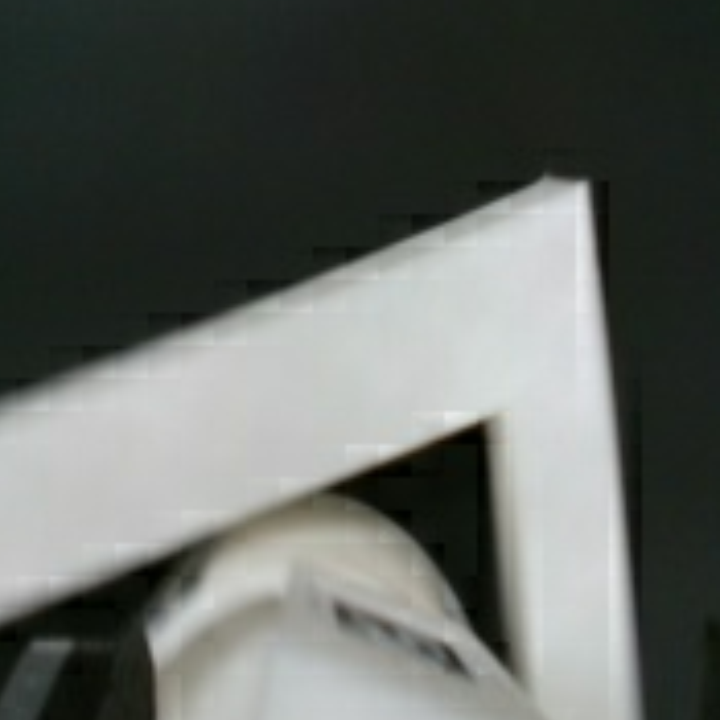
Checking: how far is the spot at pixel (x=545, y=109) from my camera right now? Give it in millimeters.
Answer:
147
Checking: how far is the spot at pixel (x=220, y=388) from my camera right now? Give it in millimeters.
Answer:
125
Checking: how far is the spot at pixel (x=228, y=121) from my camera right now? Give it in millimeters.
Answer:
148
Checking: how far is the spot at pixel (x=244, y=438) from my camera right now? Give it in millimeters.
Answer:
126
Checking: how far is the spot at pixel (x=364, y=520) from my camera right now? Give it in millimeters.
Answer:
140
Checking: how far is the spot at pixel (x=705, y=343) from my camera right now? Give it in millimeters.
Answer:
153
